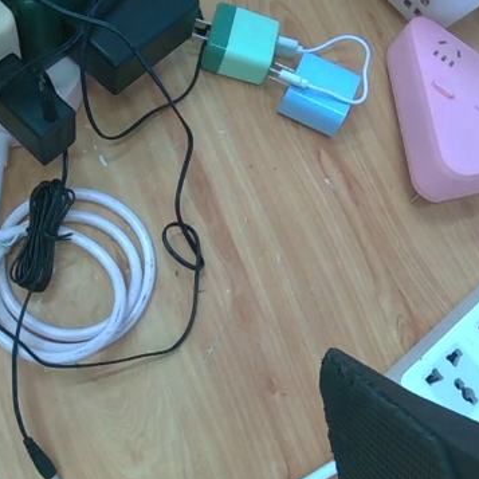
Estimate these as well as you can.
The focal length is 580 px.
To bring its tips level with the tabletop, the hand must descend 19.0 cm.
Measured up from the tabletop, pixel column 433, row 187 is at 3.2 cm.
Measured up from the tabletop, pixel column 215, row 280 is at 0.0 cm.
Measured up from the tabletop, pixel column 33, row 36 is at 7.0 cm.
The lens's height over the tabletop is 33.9 cm.
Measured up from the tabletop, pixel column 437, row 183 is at 3.7 cm.
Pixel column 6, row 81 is 7.0 cm above the tabletop.
